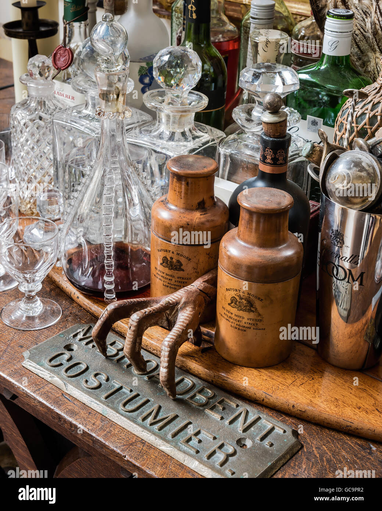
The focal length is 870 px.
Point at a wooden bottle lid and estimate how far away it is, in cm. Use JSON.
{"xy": [265, 200], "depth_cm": 80.6}
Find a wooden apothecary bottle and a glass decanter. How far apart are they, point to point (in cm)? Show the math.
Wooden apothecary bottle: at (257, 281), depth ≈ 81.0 cm
Glass decanter: at (109, 191), depth ≈ 94.7 cm
Offset across the image ≈ 17.8 cm
Depth offset = 94.7 − 81.0 = 13.7 cm
Distance = √(offset across the image² + depth offset²) = √(17.8² + 13.7²) = 22.5 cm
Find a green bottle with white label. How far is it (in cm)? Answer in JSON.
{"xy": [327, 79], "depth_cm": 100.3}
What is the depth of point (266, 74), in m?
0.94
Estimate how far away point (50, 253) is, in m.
0.93
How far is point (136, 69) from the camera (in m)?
1.14
